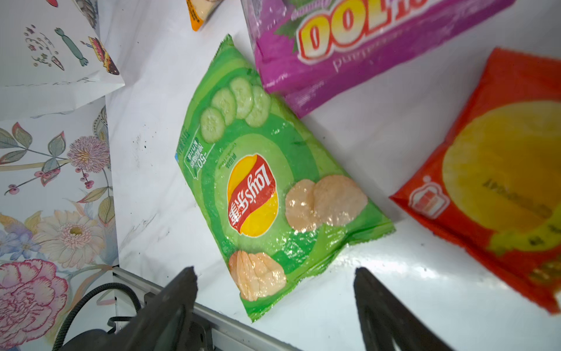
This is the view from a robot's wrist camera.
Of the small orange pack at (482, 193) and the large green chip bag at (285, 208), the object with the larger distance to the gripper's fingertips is the small orange pack.
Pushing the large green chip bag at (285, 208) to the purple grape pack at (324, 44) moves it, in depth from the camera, closer
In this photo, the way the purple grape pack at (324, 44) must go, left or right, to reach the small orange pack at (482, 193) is right.
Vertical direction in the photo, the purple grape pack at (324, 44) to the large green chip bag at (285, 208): down.
